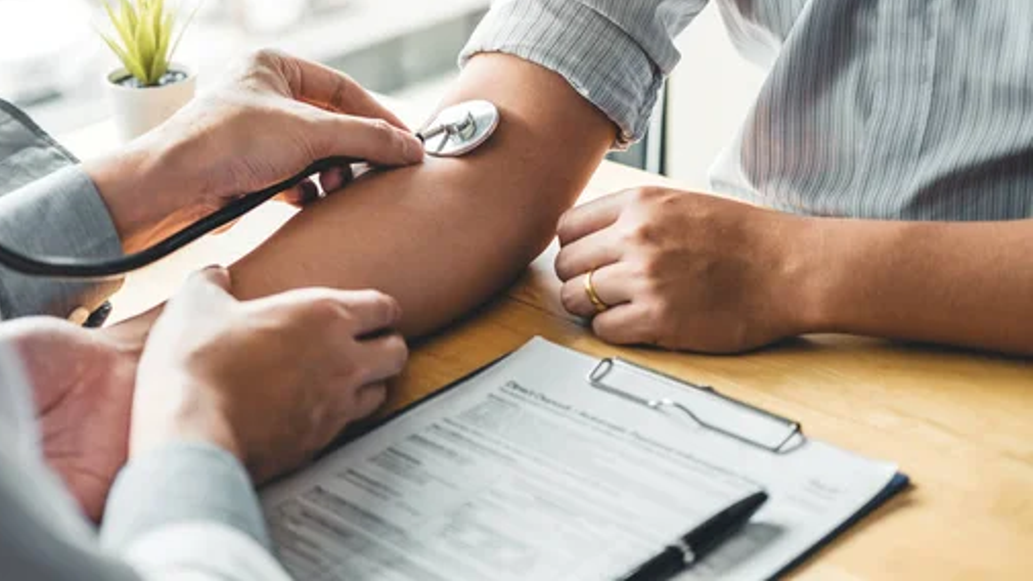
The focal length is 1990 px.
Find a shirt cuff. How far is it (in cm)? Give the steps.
Pixel: (573, 52)
Edge pixels: (493, 3), (655, 101)
Size in pixels = √((655 − 493)² + (101 − 3)²) = 189 px
True size ≈ 11.7 cm
Depth = focal length × true size ÷ size in pixels = 1990 × 11.7 ÷ 189 = 123.2 cm
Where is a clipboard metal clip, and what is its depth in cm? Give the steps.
Pixel: (663, 404)
Edge pixels: (590, 371), (802, 440)
Size in pixels = √((802 − 590)² + (440 − 371)²) = 223 px
True size ≈ 11.4 cm
Depth = focal length × true size ÷ size in pixels = 1990 × 11.4 ÷ 223 = 101.7 cm
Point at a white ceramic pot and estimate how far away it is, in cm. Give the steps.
Pixel: (146, 101)
Edge pixels: (113, 113), (197, 84)
Size in pixels = √((197 − 113)² + (113 − 84)²) = 89 px
True size ≈ 6.2 cm
Depth = focal length × true size ÷ size in pixels = 1990 × 6.2 ÷ 89 = 138.6 cm
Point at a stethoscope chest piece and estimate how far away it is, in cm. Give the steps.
Pixel: (461, 129)
Edge pixels: (424, 146), (498, 111)
Size in pixels = √((498 − 424)² + (146 − 111)²) = 82 px
True size ≈ 4.9 cm
Depth = focal length × true size ÷ size in pixels = 1990 × 4.9 ÷ 82 = 118.9 cm
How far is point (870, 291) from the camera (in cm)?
109.3
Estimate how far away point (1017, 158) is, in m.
1.196
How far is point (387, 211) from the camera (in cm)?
115.6
